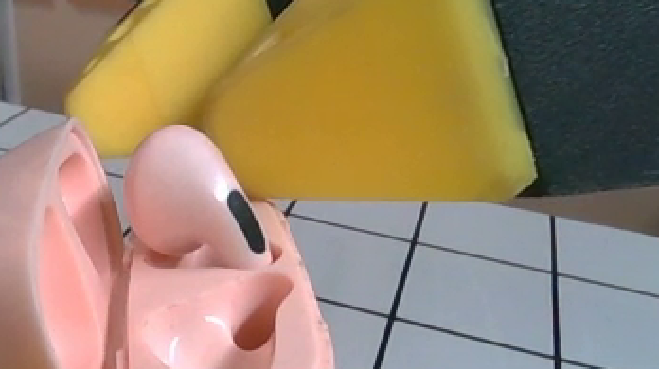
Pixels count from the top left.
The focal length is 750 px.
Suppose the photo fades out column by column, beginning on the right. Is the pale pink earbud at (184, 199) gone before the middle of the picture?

No

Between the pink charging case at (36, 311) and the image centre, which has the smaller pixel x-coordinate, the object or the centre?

The object

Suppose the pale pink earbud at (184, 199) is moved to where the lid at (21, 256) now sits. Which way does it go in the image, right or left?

Left

